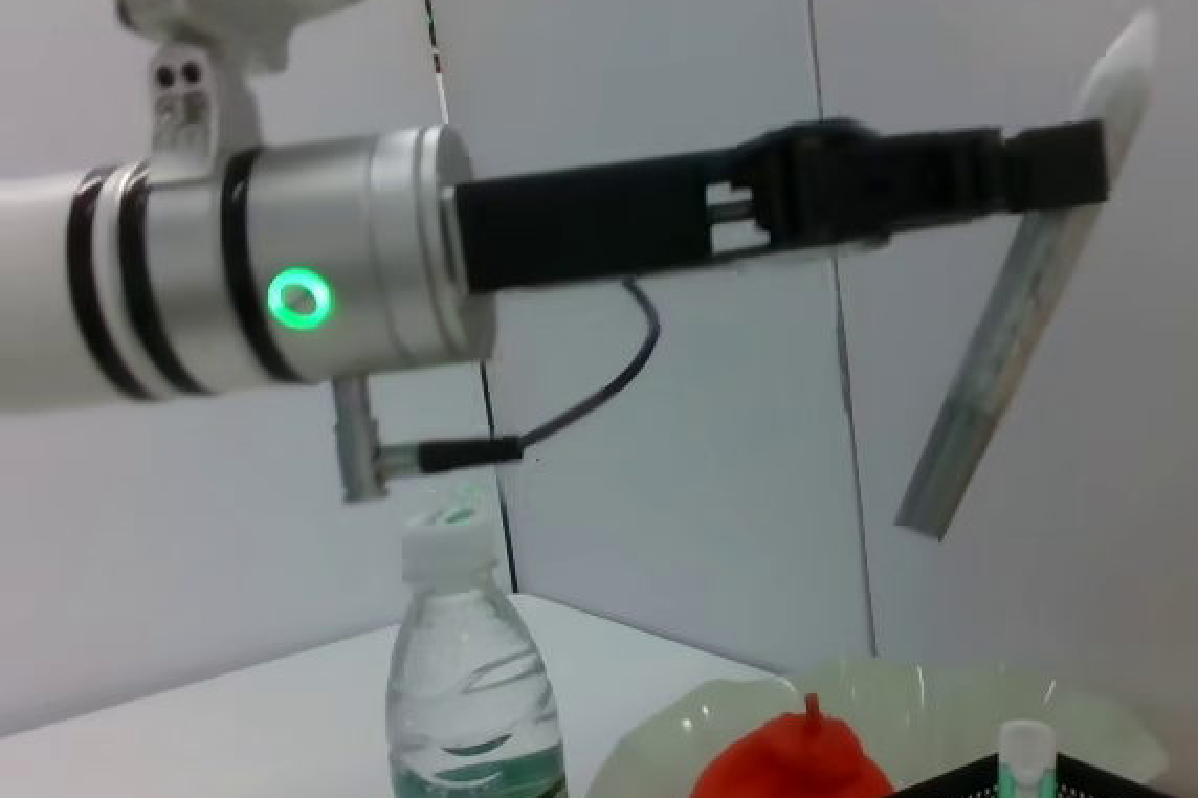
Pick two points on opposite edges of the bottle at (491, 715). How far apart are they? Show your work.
Real size ≈ 5.7 cm
Opposite edges: (390, 728), (556, 707)
Size in pixels = √((556 - 390)² + (728 - 707)²) = 167 px
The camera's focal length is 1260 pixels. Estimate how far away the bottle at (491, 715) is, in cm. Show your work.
Distance from the camera = focal length · real size / size in pixels = 1260 · 5.7 / 167 = 43.0 cm
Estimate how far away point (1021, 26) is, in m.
0.54
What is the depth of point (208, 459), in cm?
88.3
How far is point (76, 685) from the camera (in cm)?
84.7
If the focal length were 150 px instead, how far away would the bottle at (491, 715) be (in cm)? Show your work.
Distance from the camera = focal length · real size / size in pixels = 150 · 5.7 / 167 = 5.1 cm
